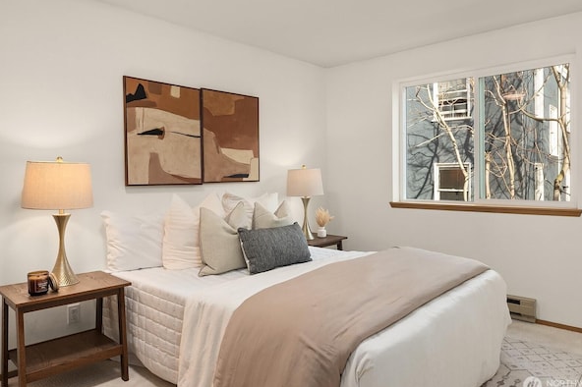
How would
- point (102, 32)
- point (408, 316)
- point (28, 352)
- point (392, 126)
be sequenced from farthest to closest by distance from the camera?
point (392, 126)
point (102, 32)
point (28, 352)
point (408, 316)

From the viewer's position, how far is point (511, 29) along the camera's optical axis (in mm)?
3716

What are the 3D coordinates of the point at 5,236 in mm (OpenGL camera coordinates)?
(-1751, -262, -2712)

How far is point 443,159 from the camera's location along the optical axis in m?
4.38

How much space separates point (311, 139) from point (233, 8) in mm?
1925

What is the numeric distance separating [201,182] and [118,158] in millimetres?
717

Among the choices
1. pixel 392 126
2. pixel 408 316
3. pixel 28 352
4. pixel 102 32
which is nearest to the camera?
pixel 408 316

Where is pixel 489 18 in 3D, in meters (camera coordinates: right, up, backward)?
(1.61, 1.42, -3.51)

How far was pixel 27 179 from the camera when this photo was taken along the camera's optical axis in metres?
2.52

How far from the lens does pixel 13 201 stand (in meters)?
2.74

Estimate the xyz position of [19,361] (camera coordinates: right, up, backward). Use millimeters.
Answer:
(-1383, -858, -2254)

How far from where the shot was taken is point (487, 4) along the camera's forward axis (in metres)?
3.23

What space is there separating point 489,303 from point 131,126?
8.86ft

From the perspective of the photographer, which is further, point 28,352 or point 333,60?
point 333,60

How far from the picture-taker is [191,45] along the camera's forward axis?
3.67 metres

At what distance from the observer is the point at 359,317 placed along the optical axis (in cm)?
188

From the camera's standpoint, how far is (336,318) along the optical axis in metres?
1.86

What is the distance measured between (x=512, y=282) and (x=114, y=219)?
130 inches

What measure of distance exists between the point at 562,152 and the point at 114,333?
148 inches

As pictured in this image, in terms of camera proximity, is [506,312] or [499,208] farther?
[499,208]

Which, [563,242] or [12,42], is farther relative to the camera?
[563,242]

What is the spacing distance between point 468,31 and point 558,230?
1.87 m

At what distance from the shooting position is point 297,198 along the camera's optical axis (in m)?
4.70
